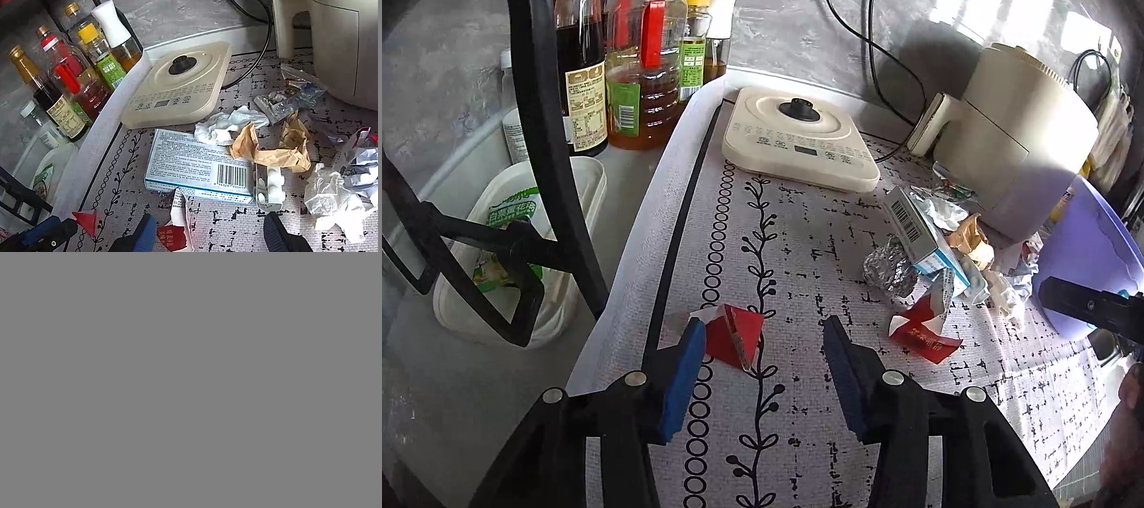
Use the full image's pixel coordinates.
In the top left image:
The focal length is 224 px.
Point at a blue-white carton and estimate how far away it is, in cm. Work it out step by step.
Pixel: (198, 169)
Edge pixels: (197, 196), (205, 144)
Apparent size = √((205 − 197)² + (196 − 144)²) = 53 px
Actual size ≈ 5.3 cm
Depth = focal length × actual size ÷ apparent size = 224 × 5.3 ÷ 53 = 22.4 cm
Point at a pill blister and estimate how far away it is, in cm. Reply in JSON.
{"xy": [272, 187], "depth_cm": 19.8}
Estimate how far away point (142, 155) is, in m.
0.32
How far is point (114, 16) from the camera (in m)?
0.36
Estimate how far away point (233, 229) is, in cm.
21.0
